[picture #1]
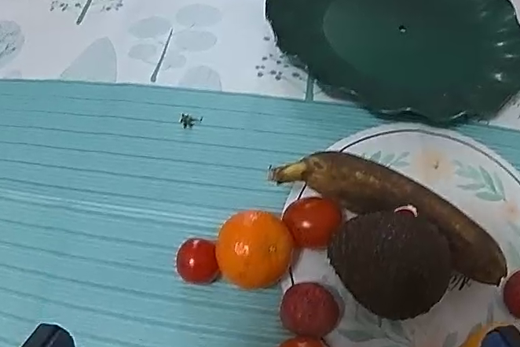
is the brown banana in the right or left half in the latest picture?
right
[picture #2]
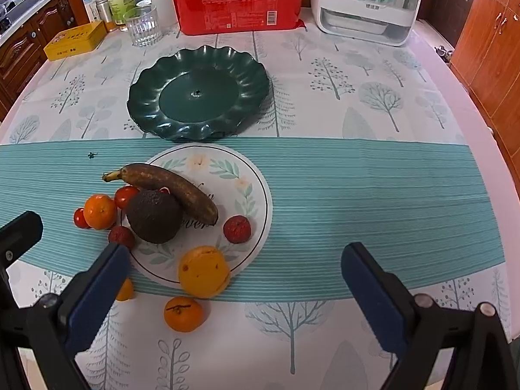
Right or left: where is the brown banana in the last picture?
left
